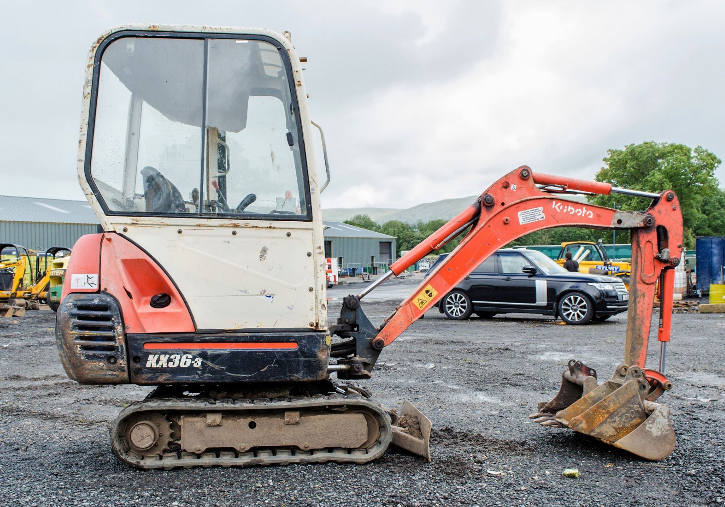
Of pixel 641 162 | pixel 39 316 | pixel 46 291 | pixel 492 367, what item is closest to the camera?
pixel 492 367

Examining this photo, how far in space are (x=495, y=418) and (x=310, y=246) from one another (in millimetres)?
2665

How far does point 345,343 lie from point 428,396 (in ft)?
6.84

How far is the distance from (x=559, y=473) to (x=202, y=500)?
2.37 metres

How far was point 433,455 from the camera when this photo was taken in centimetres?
427

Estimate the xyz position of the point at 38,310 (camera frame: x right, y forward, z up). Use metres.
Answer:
(-10.28, 18.12, -1.82)

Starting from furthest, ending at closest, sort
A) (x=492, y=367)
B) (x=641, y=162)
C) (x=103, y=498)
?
(x=641, y=162) → (x=492, y=367) → (x=103, y=498)

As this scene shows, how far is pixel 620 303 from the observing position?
12.6 meters

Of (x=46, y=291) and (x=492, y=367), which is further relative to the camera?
(x=46, y=291)

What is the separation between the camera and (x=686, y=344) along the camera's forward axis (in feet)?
31.6

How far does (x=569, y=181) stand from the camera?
4828 mm

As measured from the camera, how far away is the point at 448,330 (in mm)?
11972

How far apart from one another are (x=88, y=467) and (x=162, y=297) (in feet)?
4.61

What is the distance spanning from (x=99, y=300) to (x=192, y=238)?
2.38ft

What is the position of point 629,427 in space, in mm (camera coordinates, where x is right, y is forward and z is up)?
(1950, 4180, -1271)

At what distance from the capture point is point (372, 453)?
4.06 metres

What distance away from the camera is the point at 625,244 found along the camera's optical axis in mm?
39726

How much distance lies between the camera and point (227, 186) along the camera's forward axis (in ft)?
12.9

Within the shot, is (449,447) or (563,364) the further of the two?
(563,364)

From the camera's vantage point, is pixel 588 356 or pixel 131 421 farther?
pixel 588 356

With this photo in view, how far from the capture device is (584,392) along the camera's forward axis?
15.0ft

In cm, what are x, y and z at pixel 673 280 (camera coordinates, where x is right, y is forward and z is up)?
(266, 490, -23)

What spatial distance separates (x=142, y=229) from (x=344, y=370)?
5.97 ft
